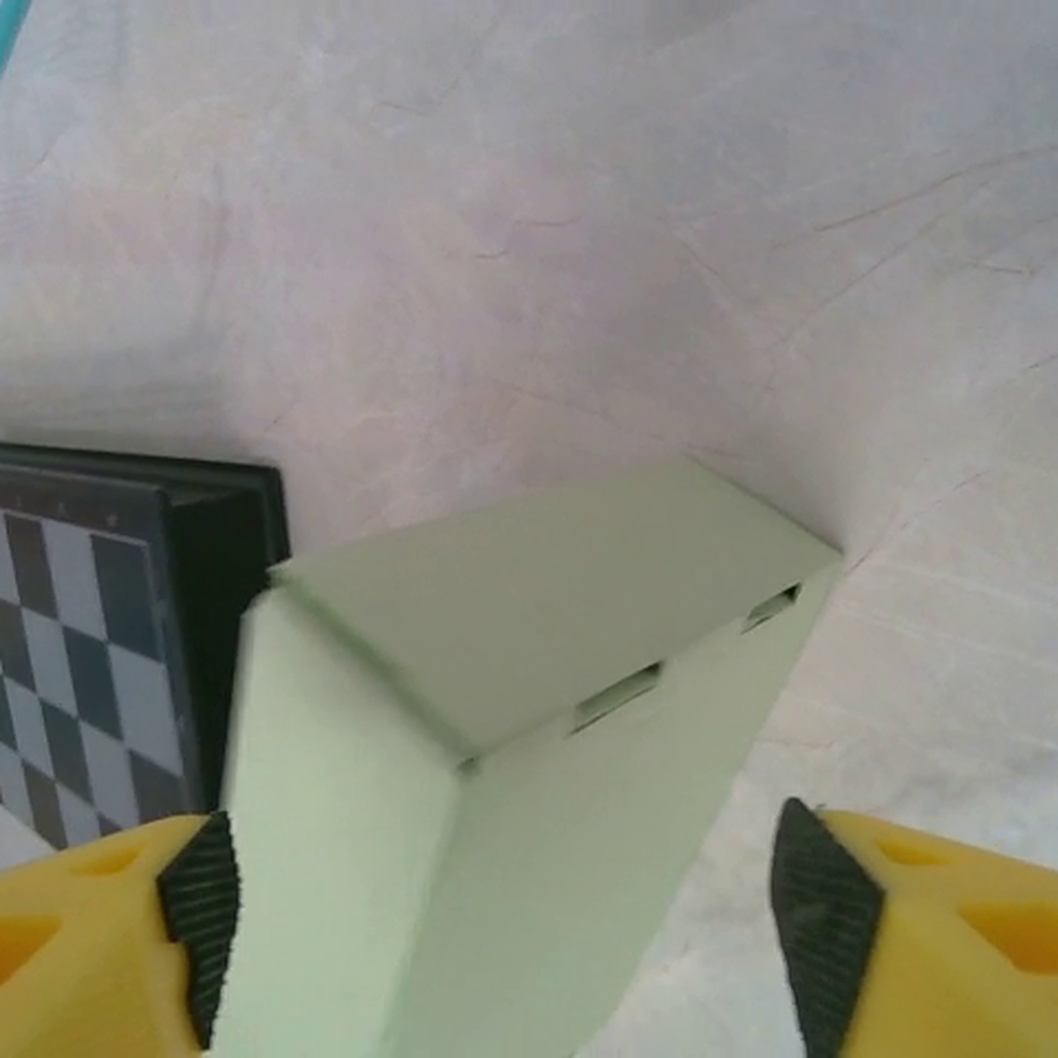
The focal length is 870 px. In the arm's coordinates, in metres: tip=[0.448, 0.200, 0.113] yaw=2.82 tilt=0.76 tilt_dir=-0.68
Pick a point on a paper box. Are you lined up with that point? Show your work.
Paper box: pixel (523, 728)
Where the gripper would land if lowered straight down: (850, 625)
Error right in the image ≈ -0.005 m
Error up in the image ≈ 0.011 m (measured in the arm's xy plane; from this camera angle, the point appears below the landing spot)
Image right, in the arm's axes = (cos(yaw), sin(yaw)) = (cos(2.82), sin(2.82)) = (-0.949, 0.316)
Image up, in the arm's axes = (-sin(yaw), cos(yaw)) = (-0.316, -0.949)
Move = error right × image right + error up × image up = -0.005 × (-0.949, 0.316) + 0.011 × (-0.316, -0.949) = (0.001, -0.012) m
Goal = tip + move = (0.448, 0.200) + (0.001, -0.012) = (0.449, 0.188) m
Length of the move = √(0.001² + (-0.012)²) = 0.012 m
Lined up (within 0.02 m)? 0.012 < 0.02, so yes
